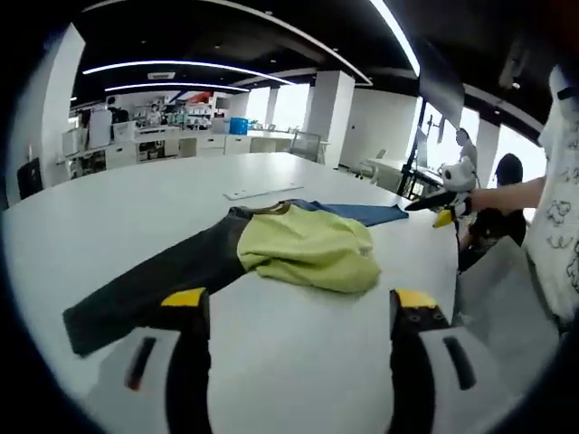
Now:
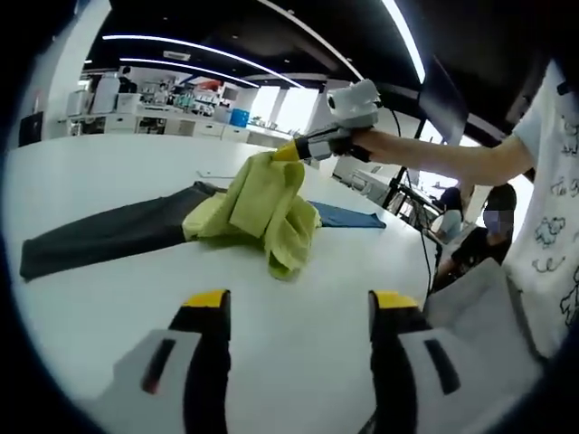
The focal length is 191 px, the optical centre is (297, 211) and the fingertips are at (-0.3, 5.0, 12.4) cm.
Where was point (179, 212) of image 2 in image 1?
[231, 244]
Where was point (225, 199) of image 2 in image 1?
[268, 222]
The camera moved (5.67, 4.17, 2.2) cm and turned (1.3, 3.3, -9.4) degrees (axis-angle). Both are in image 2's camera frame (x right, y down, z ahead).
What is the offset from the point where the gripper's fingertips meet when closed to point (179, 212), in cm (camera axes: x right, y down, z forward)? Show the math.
In image 1: (231, 244)
Lens distortion: too large to triangulate
Estimated depth: about 27.9 cm
Right of the camera: about -20.1 cm
Down from the camera: about 0.2 cm
From the fingertips = (right, down, depth) - fingertips = (-20.1, 0.2, 27.9) - (-0.3, 5.0, 12.4) = (-19.8, -4.8, 15.5) cm
Is that point where the fingertips would close? no
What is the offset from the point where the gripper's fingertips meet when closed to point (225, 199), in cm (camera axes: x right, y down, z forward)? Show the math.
In image 1: (268, 222)
Lens distortion: too large to triangulate
Estimated depth: about 27.7 cm
Right of the camera: about -11.0 cm
Down from the camera: about -1.9 cm
From the fingertips = (right, down, depth) - fingertips = (-11.0, -1.9, 27.7) - (-0.3, 5.0, 12.4) = (-10.7, -6.9, 15.3) cm
Is that point where the fingertips would close? no
